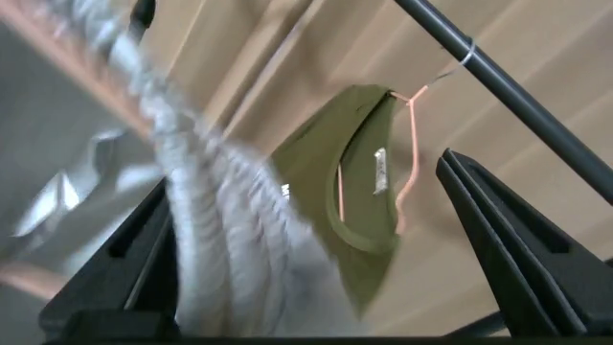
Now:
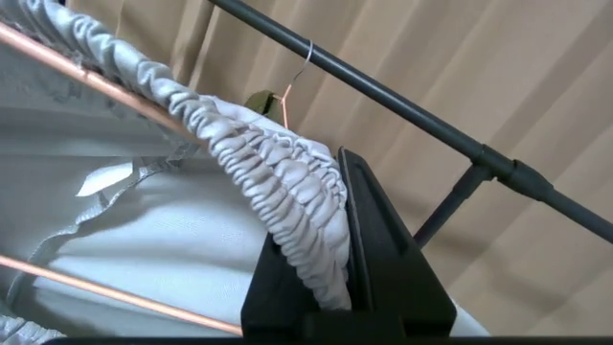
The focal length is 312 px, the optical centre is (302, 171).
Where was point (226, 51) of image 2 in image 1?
[330, 26]
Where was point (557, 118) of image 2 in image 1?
out of view
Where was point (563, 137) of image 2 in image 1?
out of view
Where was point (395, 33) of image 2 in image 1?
[538, 53]
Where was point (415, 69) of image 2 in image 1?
[547, 101]
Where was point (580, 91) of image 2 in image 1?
out of view
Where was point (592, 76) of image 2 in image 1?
out of view
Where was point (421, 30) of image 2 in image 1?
[574, 57]
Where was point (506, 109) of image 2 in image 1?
out of view
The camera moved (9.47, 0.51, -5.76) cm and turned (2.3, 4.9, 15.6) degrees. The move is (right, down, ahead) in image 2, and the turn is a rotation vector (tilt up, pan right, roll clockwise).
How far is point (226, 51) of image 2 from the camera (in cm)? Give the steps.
Match in image 1: (330, 26)
Lens distortion: small
Without the rotation = (330, 26) rotated by (-2.3, -4.9, -15.6) degrees = (266, 42)
Shift in x = 266 - 226 = 40 px
Pixels from centre = 266 - 302 = -36 px
Depth = (focal length * move right - pixels from centre * move ahead) / shift = (312 * 9.47 - (-36) * (-5.76)) / 40 = (2954.64 - 207.36) / 40 = 2747.28 / 40 = 68.7 cm
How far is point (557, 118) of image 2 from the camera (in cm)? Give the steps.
Match in image 1: out of view, so can't triangulate
Depth ~ 55.6 cm
